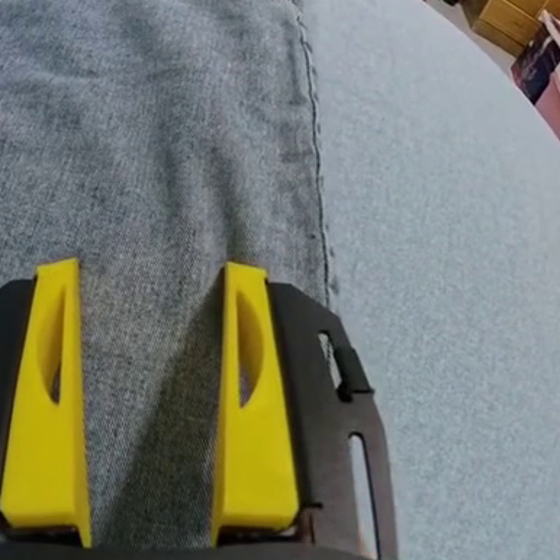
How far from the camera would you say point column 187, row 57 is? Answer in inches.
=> 8.8
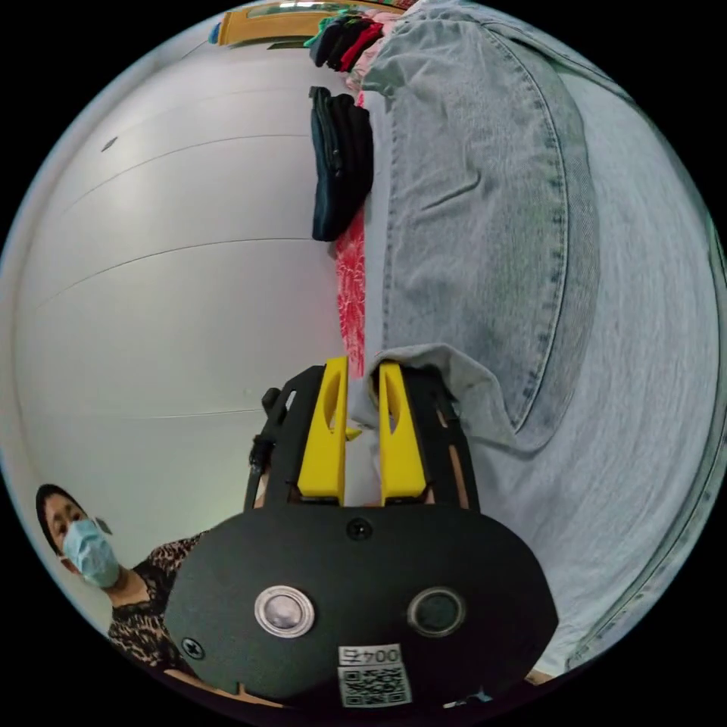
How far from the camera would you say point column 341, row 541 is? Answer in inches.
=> 1.7
